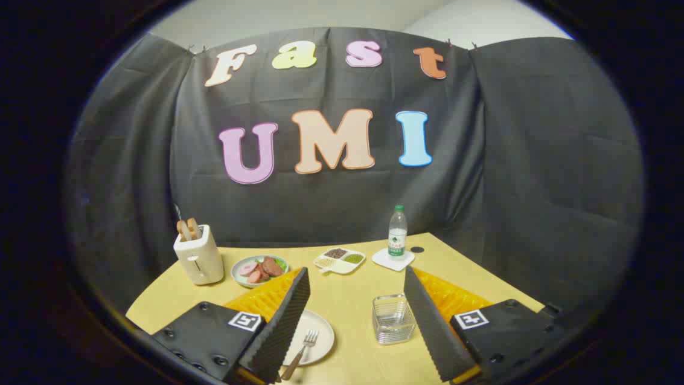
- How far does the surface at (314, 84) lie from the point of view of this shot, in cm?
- Around 75.8 cm
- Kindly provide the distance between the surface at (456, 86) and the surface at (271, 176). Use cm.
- Around 106.7 cm
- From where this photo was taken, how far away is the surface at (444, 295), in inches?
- Around 3.4 in
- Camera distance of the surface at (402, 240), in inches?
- Around 25.4 in
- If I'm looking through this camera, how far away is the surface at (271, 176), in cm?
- Around 82.3 cm
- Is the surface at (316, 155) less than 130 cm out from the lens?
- Yes
